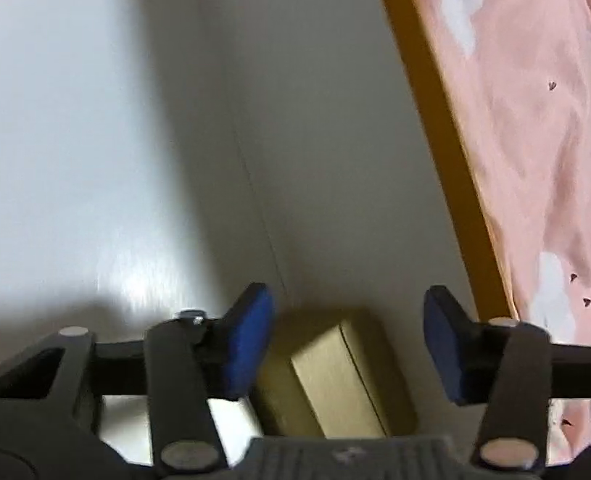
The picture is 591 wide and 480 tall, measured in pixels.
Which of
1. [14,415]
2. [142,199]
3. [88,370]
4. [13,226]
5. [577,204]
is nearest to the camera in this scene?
[14,415]

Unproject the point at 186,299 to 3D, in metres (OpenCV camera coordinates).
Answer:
(-0.044, 0.024, 0.217)

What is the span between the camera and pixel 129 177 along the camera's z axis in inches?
8.22

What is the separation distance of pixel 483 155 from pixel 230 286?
0.227 meters

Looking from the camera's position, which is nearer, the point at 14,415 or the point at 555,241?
the point at 14,415

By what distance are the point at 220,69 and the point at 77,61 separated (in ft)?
0.226

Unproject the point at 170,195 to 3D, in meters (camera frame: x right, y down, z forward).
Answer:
(-0.052, -0.017, 0.219)

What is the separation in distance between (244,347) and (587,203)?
46.6 cm

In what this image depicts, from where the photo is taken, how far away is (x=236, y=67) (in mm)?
233

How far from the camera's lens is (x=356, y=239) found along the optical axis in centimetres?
20.9

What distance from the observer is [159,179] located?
8.54 inches

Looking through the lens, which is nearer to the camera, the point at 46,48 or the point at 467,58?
the point at 46,48

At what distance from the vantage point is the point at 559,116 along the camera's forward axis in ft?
1.351

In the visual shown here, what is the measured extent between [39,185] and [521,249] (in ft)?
1.164

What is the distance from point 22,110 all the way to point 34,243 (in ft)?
0.164

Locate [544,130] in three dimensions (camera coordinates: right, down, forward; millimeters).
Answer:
(204, -87, 407)

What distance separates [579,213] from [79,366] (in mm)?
472

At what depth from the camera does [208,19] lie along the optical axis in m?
0.237

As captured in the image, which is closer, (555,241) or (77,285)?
(77,285)

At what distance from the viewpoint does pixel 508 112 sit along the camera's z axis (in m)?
0.391

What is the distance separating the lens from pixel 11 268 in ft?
0.575

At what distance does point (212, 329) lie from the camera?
0.367ft

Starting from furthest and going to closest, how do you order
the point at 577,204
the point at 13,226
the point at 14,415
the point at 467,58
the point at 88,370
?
1. the point at 577,204
2. the point at 467,58
3. the point at 13,226
4. the point at 88,370
5. the point at 14,415
